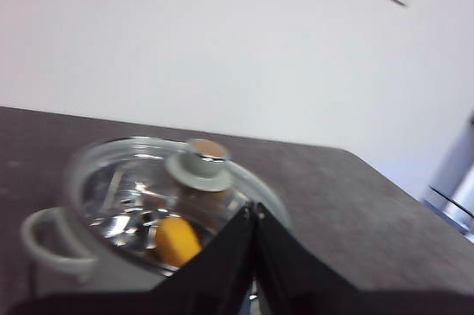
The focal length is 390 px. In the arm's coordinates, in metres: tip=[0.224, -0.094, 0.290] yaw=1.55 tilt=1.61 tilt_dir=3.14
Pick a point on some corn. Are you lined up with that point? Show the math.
Corn: pixel (176, 241)
Where the gripper would land if lowered vertically: below the picture
Error right in the picture ≈ -0.019 m
Error up in the picture ≈ 0.250 m
Picture right, in the arm's axes = (cos(yaw), sin(yaw)) = (cos(1.55), sin(1.55)) = (0.021, 1.000)
Picture up, in the arm's axes = (-sin(yaw), cos(yaw)) = (-1.000, 0.021)
Move = error right × picture right + error up × picture up = -0.019 × (0.021, 1.000) + 0.250 × (-1.000, 0.021) = (-0.250, -0.014) m
Goal = tip + move = (0.224, -0.094) + (-0.250, -0.014) = (-0.026, -0.108) m
Distance to move = √((-0.250)² + (-0.014)²) = 0.250 m
Lined up (within 0.02 m)? 0.250 ≥ 0.02, so no
